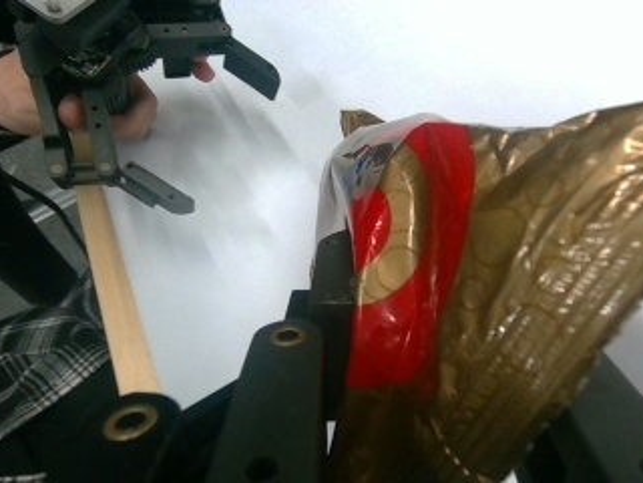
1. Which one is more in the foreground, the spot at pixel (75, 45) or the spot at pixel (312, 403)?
the spot at pixel (312, 403)
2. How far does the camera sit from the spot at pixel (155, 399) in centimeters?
roughly 6.7 centimeters
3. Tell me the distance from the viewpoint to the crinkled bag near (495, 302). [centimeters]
roughly 5.8 centimeters
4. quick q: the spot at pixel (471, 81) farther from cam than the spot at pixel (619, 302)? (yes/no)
yes
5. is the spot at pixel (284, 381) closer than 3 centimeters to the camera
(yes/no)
no
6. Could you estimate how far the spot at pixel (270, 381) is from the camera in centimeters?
roughly 6.6 centimeters
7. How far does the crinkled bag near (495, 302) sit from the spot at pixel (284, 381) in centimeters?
roughly 3.3 centimeters
